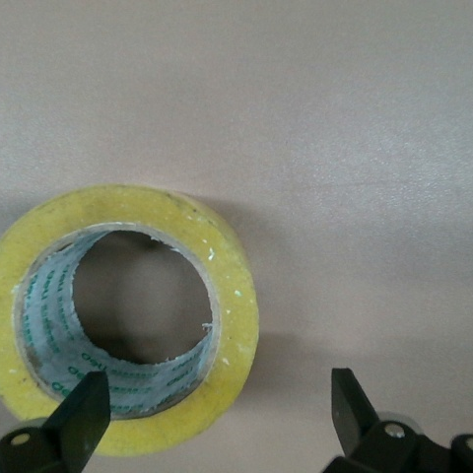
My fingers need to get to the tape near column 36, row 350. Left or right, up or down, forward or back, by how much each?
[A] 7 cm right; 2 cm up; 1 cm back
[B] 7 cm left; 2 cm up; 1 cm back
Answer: B
